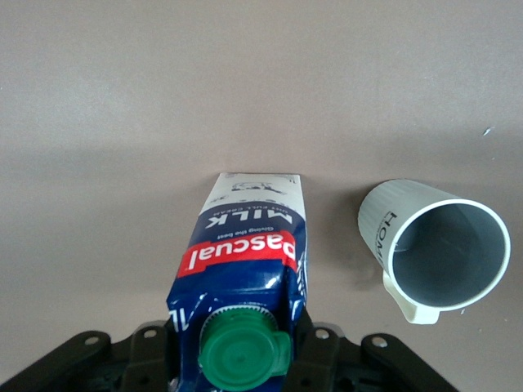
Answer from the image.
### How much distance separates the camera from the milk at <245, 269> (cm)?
Approx. 13.7cm.

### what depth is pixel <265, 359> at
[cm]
Approx. 12.3cm.

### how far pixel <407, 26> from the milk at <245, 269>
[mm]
Approx. 256mm.

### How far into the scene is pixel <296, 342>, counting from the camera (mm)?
Approx. 126mm.

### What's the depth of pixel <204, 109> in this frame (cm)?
Approx. 28.9cm.

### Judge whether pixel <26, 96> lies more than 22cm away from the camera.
Yes.

